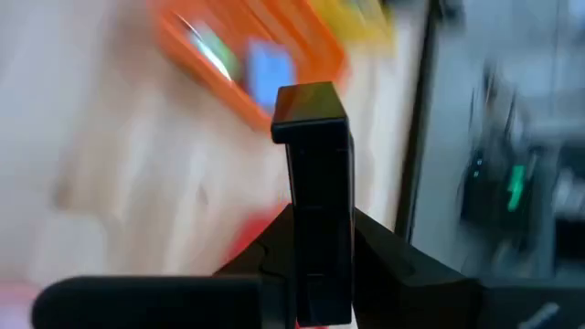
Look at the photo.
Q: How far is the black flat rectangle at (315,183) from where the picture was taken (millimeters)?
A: Approximately 68 mm.
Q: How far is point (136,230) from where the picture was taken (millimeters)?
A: Approximately 226 mm.
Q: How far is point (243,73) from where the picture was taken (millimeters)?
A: Approximately 265 mm.
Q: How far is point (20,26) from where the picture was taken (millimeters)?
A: Approximately 186 mm.
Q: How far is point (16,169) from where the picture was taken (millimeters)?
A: Approximately 184 mm.
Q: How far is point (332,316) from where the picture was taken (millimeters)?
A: Approximately 83 mm.
